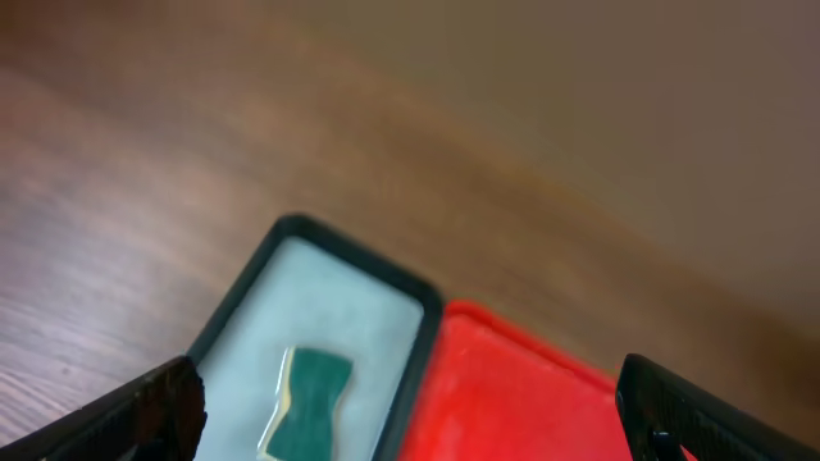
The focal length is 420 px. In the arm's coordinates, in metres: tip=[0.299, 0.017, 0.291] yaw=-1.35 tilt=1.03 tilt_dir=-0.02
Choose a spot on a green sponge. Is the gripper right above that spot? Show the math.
Green sponge: pixel (297, 441)
Going straight down, the gripper lands at: (271, 444)
Gap right in the image: about 0.019 m
Gap up in the image: about 0.003 m
Image right, in the arm's axes = (cos(yaw), sin(yaw)) = (cos(-1.35), sin(-1.35)) = (0.219, -0.976)
Image up, in the arm's axes = (-sin(yaw), cos(yaw)) = (0.976, 0.219)
Move = gap right * image right + gap up * image up = 0.019 * (0.219, -0.976) + 0.003 * (0.976, 0.219) = (0.007, -0.018) m
Goal = tip + move = (0.299, 0.017) + (0.007, -0.018) = (0.306, -0.001) m
Length of the move = sqrt(0.007^2 + (-0.018)^2) = 0.019 m
Lined up (within 0.02 m)? 0.019 < 0.02, so yes
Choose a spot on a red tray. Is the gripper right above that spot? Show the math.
Red tray: pixel (516, 405)
Going straight down, the gripper lands at: (271, 444)
Gap right in the image: about 0.243 m
Gap up in the image: about 0.045 m
Image right, in the arm's axes = (cos(yaw), sin(yaw)) = (cos(-1.35), sin(-1.35)) = (0.219, -0.976)
Image up, in the arm's axes = (-sin(yaw), cos(yaw)) = (0.976, 0.219)
Move = gap right * image right + gap up * image up = 0.243 * (0.219, -0.976) + 0.045 * (0.976, 0.219) = (0.097, -0.227) m
Goal = tip + move = (0.299, 0.017) + (0.097, -0.227) = (0.396, -0.210) m
Length of the move = sqrt(0.097^2 + (-0.227)^2) = 0.247 m
Lined up (within 0.02 m)? 0.247 >= 0.02, so no
